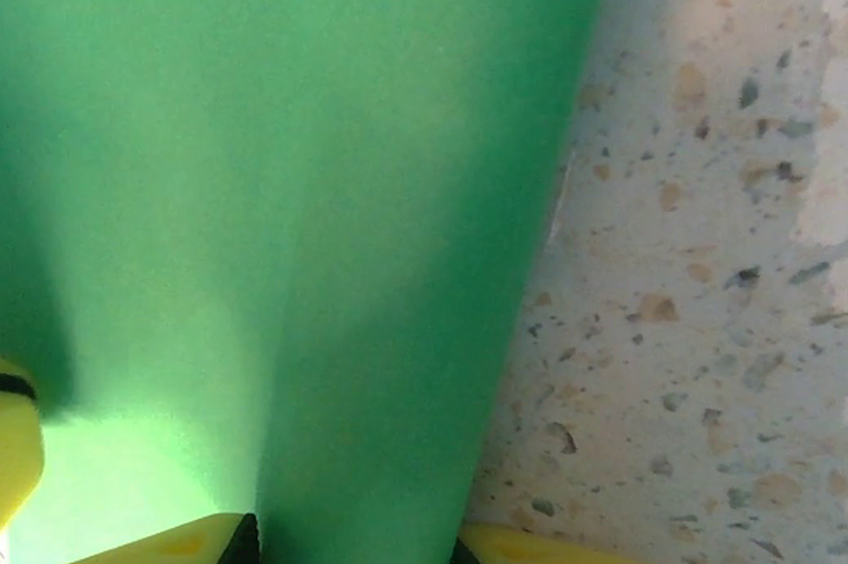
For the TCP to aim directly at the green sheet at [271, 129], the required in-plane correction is 1.0 centimeters left and 5.7 centimeters up.
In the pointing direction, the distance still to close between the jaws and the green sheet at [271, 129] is 1.2 centimeters.
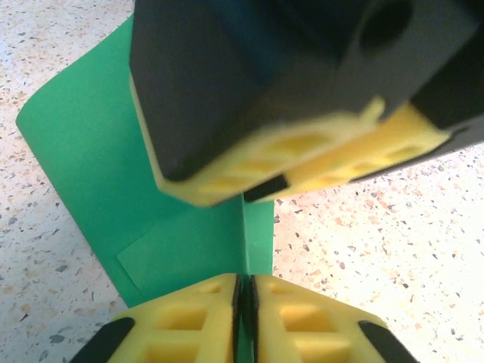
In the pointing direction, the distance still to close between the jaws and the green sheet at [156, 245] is 3.1 centimeters.
